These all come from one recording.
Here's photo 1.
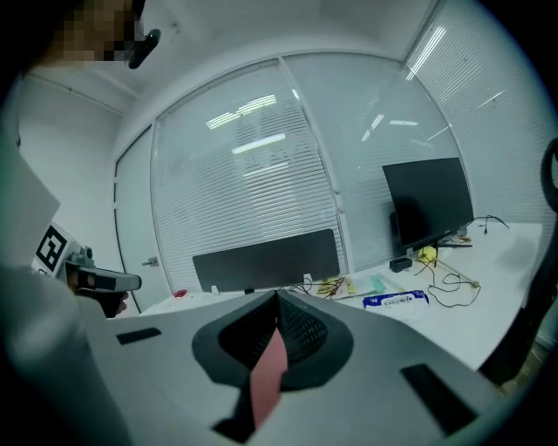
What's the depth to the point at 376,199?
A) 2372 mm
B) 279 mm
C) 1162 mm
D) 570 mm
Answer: D
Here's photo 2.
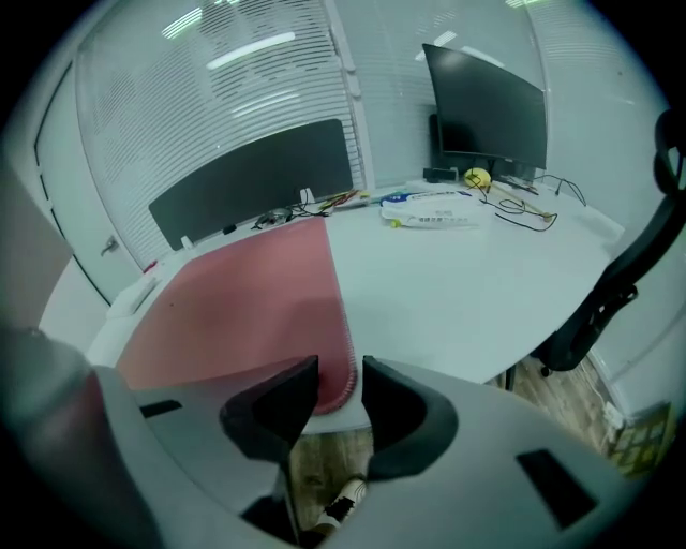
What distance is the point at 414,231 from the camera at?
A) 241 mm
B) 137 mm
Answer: A
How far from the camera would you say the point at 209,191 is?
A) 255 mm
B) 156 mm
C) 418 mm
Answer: C
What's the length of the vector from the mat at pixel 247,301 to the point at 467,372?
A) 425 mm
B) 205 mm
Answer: B
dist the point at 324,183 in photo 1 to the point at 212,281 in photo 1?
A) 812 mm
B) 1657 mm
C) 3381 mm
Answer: A
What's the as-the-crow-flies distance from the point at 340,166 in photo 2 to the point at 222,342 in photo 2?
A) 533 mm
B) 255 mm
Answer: A
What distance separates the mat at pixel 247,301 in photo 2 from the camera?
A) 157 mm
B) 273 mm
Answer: A
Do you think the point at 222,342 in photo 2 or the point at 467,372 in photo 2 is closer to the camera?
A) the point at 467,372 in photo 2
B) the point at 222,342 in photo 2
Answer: A
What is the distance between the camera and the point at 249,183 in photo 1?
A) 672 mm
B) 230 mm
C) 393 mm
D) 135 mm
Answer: A
